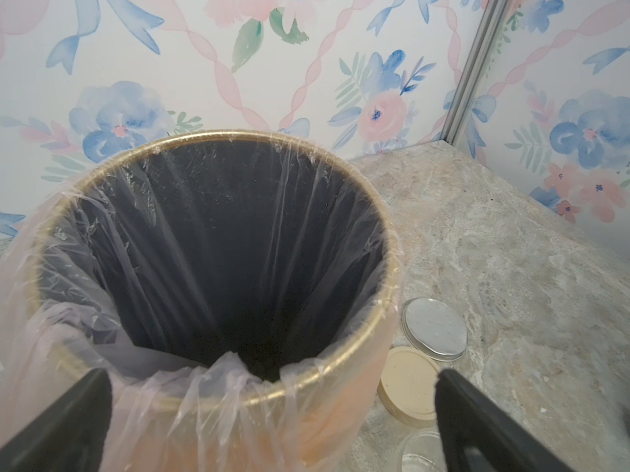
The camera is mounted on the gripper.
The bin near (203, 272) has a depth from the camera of 320 mm.
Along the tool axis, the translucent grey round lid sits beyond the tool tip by 264 mm.
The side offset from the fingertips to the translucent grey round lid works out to 207 mm right.
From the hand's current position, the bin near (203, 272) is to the left.
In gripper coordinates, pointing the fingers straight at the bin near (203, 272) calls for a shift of 74 mm left and 119 mm down.
